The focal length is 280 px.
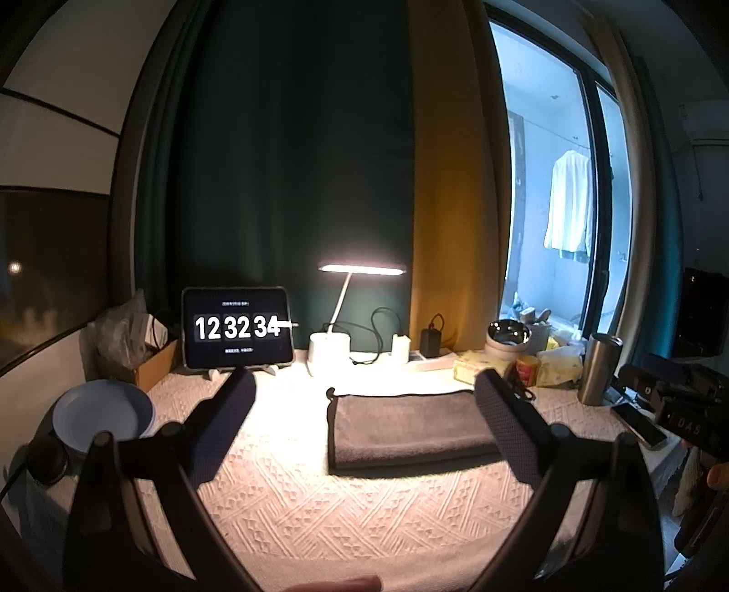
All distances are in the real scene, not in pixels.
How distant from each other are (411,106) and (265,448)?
0.770m

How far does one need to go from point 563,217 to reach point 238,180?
2092 millimetres

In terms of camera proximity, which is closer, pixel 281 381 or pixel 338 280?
pixel 281 381

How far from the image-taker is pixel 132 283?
0.487m

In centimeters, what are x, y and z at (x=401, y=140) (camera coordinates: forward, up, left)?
(58.8, 36.4, -9.1)

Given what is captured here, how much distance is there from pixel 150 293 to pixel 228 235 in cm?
24.5

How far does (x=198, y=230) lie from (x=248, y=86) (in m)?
0.377

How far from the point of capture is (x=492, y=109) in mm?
553

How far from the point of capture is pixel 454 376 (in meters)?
0.604

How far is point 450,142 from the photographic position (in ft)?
1.959

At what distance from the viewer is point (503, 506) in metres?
0.246

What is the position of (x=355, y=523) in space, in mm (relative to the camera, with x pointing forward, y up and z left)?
(237, -260, 8)

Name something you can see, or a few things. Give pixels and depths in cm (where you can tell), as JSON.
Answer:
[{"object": "lit desk lamp", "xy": [359, 269], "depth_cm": 48.7}, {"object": "clock", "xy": [237, 327], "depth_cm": 56.6}, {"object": "grey towel", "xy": [410, 426], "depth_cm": 42.4}, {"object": "blue plate", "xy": [103, 417]}]

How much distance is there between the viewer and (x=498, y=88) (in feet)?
1.719

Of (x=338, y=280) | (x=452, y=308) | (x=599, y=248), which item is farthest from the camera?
(x=599, y=248)

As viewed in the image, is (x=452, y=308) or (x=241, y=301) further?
(x=452, y=308)

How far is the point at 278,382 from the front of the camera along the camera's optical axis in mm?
540

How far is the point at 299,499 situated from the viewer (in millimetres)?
263
